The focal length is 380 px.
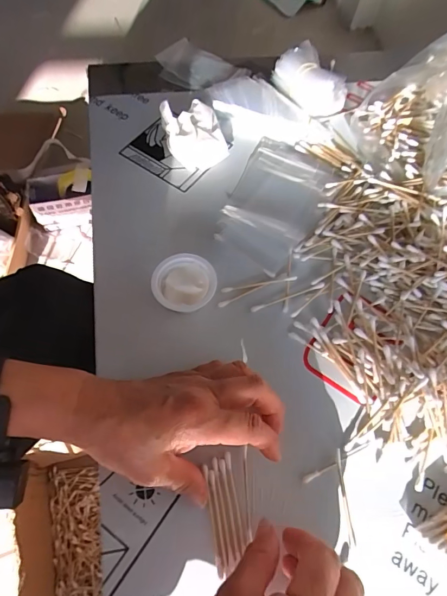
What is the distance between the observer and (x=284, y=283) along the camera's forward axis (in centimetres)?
35.8

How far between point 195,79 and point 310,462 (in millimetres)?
461

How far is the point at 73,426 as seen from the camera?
243 mm

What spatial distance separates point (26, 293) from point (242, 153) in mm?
270

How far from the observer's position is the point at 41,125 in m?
1.028

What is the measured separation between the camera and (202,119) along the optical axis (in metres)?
0.426

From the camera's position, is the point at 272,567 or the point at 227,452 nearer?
the point at 272,567

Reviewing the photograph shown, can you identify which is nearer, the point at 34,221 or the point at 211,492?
the point at 211,492

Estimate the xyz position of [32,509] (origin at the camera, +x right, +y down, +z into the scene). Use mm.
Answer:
(-294, 327, 588)

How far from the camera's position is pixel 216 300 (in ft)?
1.145

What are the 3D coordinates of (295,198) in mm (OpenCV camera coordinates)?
(75, -103, 395)

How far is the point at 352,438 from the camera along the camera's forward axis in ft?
0.987

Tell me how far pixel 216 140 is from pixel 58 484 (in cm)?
62.4

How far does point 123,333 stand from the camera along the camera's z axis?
13.43 inches

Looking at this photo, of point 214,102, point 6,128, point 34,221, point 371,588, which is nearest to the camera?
point 371,588

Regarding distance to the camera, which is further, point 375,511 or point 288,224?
point 288,224

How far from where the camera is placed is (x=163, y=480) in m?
0.251

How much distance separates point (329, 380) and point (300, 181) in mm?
210

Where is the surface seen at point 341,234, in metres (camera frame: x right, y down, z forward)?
(0.117, -0.063, 0.378)

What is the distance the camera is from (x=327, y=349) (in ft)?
1.079

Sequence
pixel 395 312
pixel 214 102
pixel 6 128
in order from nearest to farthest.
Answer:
1. pixel 395 312
2. pixel 214 102
3. pixel 6 128

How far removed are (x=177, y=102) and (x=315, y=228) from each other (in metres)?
0.249

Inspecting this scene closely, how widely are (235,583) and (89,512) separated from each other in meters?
0.528
